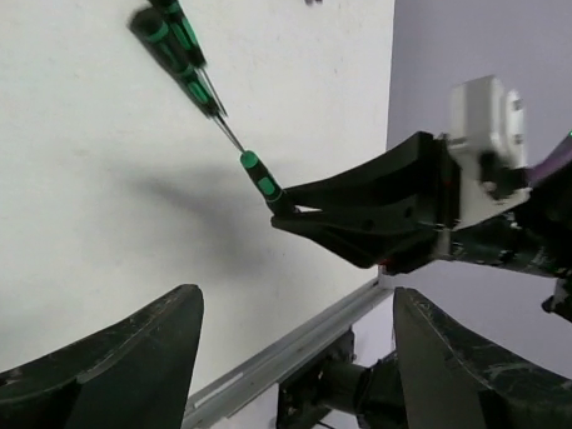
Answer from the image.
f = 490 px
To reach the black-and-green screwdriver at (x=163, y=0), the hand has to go left.
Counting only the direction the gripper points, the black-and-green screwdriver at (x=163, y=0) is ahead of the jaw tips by 247 mm.
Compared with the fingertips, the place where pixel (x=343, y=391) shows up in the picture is lower.
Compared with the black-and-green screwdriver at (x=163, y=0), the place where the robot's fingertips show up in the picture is lower.
